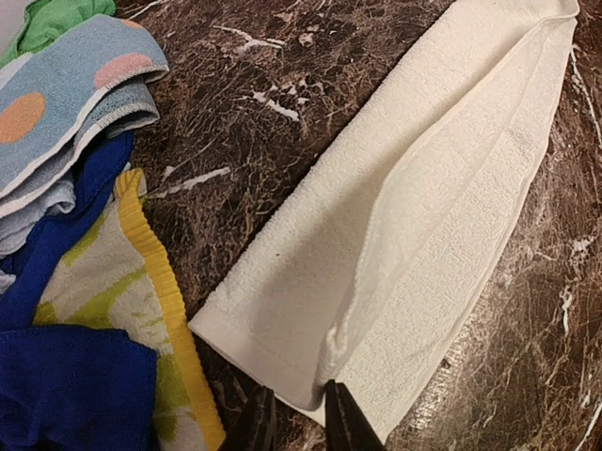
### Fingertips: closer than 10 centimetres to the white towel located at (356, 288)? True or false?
True

